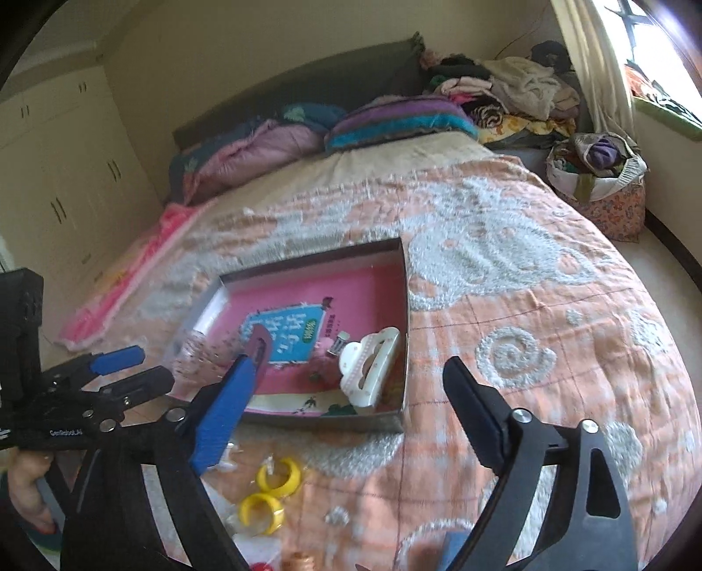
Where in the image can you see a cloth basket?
[601, 176]

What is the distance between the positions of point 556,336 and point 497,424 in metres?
0.190

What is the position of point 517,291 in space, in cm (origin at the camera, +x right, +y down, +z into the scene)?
(18.0, 0.4, 24.9)

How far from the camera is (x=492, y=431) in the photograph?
69 millimetres

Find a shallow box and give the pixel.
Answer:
(401,283)

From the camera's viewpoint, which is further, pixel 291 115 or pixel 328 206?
pixel 291 115

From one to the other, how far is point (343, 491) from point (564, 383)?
0.198m

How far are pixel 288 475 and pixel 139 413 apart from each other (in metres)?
0.267

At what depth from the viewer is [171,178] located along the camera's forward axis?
3.880ft

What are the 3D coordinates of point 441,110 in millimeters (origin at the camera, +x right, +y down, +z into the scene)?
(377, -723, 877)

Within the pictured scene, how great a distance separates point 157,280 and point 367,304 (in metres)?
0.632

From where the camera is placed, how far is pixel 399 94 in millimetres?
1455

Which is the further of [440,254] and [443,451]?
[440,254]

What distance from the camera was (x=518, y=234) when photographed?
12.49 inches

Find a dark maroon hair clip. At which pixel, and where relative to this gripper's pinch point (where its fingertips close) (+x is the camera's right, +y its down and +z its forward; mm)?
(259, 347), offset (-98, 28, 149)

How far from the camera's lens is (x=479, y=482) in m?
0.137

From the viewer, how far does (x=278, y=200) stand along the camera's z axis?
757mm

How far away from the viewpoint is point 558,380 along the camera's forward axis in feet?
0.542

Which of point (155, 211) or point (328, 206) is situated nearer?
point (328, 206)

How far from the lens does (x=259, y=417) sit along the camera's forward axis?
0.200 m
